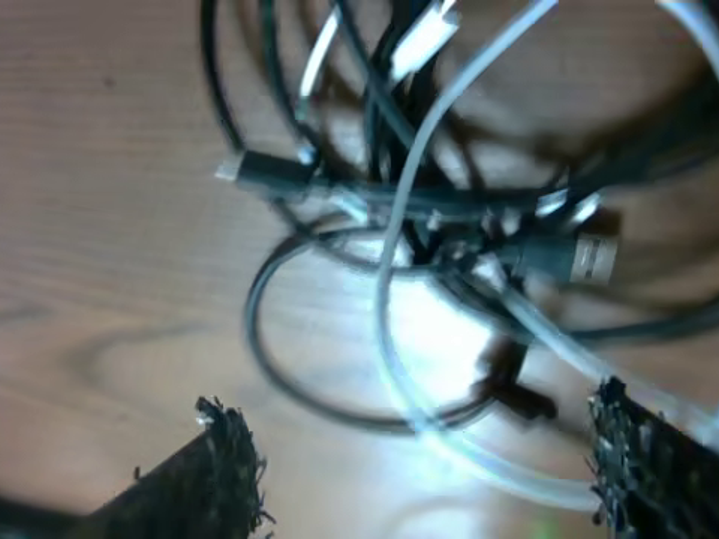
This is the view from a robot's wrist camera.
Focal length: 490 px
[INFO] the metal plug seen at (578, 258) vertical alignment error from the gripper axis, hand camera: Up 1.2 cm.
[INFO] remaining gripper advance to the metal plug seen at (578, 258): 6.4 cm.
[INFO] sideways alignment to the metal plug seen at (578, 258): Right 5.1 cm.
